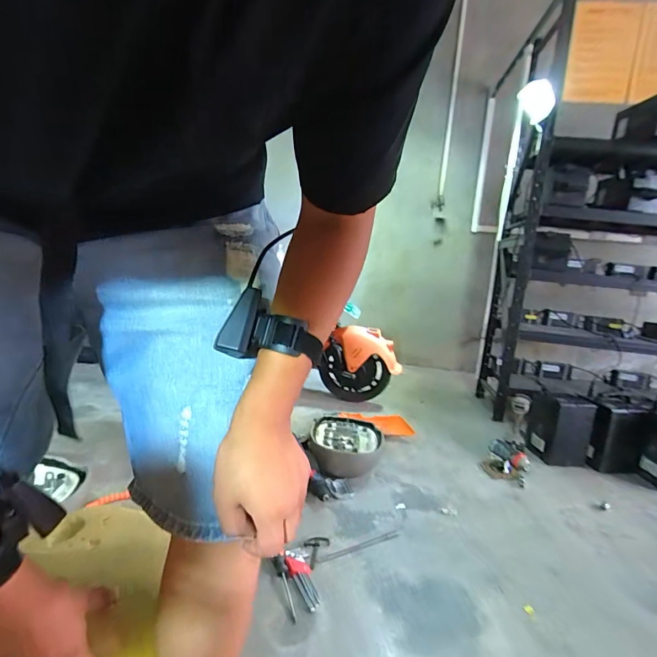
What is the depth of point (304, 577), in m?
0.877
